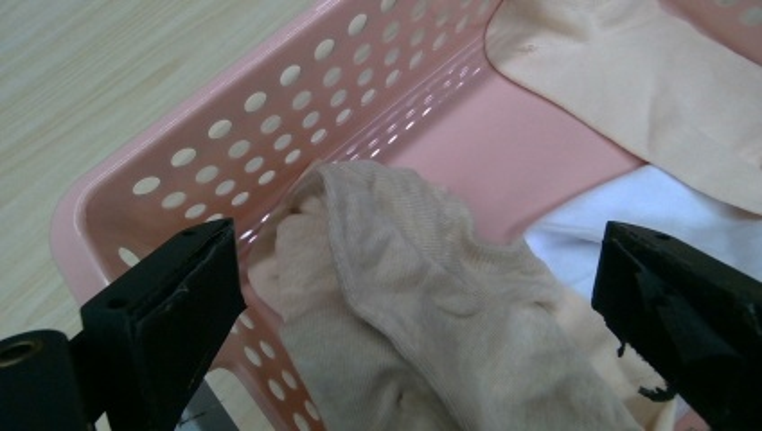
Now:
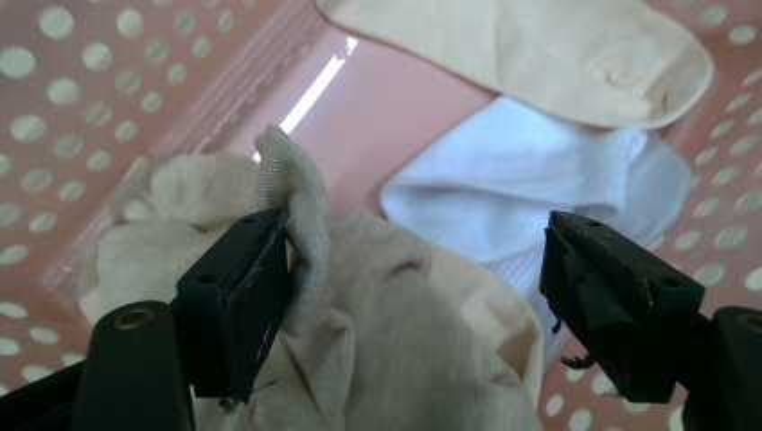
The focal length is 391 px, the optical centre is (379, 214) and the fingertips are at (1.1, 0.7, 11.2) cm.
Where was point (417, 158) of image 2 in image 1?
[562, 207]
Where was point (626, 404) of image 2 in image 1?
out of view
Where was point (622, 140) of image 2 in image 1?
out of view
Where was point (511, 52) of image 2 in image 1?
[665, 126]
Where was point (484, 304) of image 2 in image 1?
[613, 356]
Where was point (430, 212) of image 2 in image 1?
[569, 259]
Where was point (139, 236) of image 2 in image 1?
[315, 225]
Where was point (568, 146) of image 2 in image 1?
[714, 225]
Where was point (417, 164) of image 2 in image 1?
[562, 212]
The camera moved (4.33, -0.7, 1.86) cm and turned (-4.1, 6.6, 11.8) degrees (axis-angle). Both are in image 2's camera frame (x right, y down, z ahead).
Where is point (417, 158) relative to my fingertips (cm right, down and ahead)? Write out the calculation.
In image 1: (562, 207)
Lens distortion: small
Without the rotation = (562, 207) rotated by (4.1, -6.6, -11.8) degrees = (503, 149)
Shift in x = 503 − 417 = 86 px
Pixels from centre = 503 − 379 = 124 px
Depth = (focal length × move right − pixels from centre × move ahead) ÷ shift = (391 × 4.33 − 124 × 1.86) ÷ 86 = (1693.03 − 230.64) ÷ 86 = 1462.39 ÷ 86 = 17.0 cm
Right of the camera = (x − centre x) × depth ÷ focal length = (417 − 379) × 17.0 ÷ 391 = 1.7 cm
Down from the camera = (y − centre y) × depth ÷ focal length = (158 − 214) × 17.0 ÷ 391 = -2.4 cm
From the fingertips = (right, down, depth) − fingertips = (1.7, -2.4, 17.0) − (1.1, 0.7, 11.2) = (0.6, -3.1, 5.8) cm
Would the fingertips close on that exact spot? no
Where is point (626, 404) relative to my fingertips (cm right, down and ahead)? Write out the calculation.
In image 1: out of view, so can't triangulate
Depth ≈ 11.9 cm
Right of the camera = (x − centre x) × depth ÷ focal length = (626 − 379) × 11.9 ÷ 391 = 7.5 cm
Down from the camera = (y − centre y) × depth ÷ focal length = (404 − 214) × 11.9 ÷ 391 = 5.8 cm
From the fingertips = (right, down, depth) − fingertips = (7.5, 5.8, 11.9) − (1.1, 0.7, 11.2) = (6.4, 5.1, 0.7) cm
Would the fingertips close on that exact spot? no
